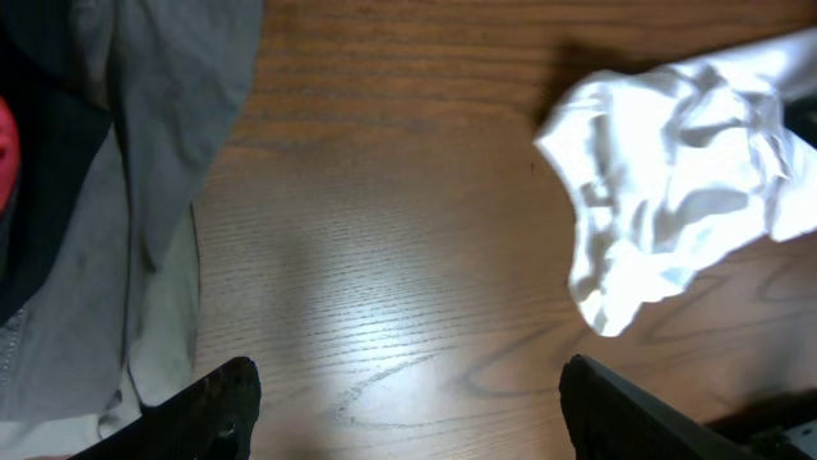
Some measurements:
The grey garment near (166, 50) sideways from the fingers: how far? Tell me briefly.
Answer:
Roughly 5.0in to the left for the grey garment near (166, 50).
Q: fingertip offset to the black garment near (64, 127) in gripper frame? Tell me briefly.
Answer:
It's 5.4in to the left, 1.5in up and 3.7in forward.
If I'm looking through this camera, how far away is the white fabric near (684, 168)? Tell me briefly.
Answer:
About 12.9in from the camera.
Operator here: in the gripper camera, should I jog up or down to aim at the grey garment near (166, 50)? Tell me briefly.
Answer:
Needs to go up.
